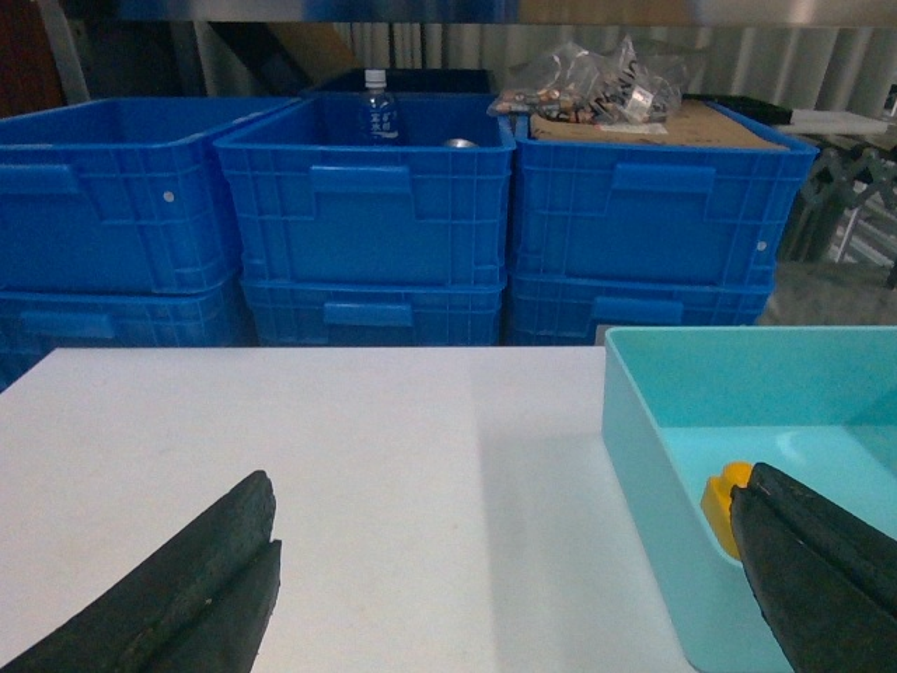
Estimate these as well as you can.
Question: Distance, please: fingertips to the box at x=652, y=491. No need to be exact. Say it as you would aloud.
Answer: Two hundred ninety-one millimetres

